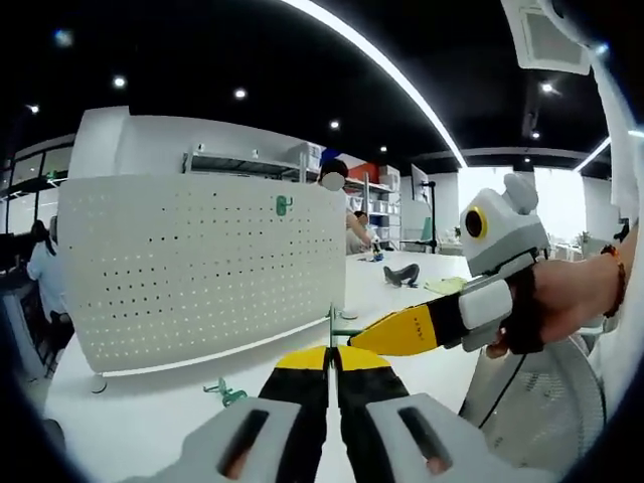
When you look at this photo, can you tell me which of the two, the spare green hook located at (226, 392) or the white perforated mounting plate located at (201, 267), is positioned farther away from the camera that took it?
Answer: the white perforated mounting plate
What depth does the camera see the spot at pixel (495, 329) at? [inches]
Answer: 3.7 in
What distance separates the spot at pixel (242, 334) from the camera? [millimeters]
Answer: 411 mm
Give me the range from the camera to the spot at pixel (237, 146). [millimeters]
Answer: 2663 mm
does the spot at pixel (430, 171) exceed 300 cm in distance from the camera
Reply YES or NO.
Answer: YES
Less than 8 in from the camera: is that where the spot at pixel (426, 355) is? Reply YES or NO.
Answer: NO
